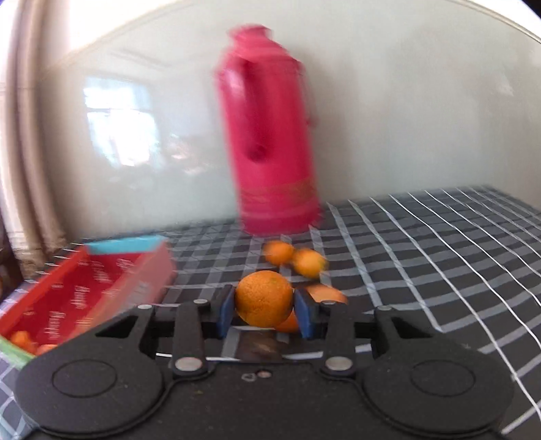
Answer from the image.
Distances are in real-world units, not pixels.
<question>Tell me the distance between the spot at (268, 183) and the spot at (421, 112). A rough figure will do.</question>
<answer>40 centimeters</answer>
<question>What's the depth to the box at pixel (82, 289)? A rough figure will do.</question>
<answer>30 centimeters</answer>
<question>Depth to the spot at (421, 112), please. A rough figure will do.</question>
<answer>46 centimeters</answer>
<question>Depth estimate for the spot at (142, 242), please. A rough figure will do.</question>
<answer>33 centimeters</answer>
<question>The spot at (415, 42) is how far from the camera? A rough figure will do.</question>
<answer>40 centimeters</answer>
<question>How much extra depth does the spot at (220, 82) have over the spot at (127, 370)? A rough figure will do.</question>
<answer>32 centimeters</answer>
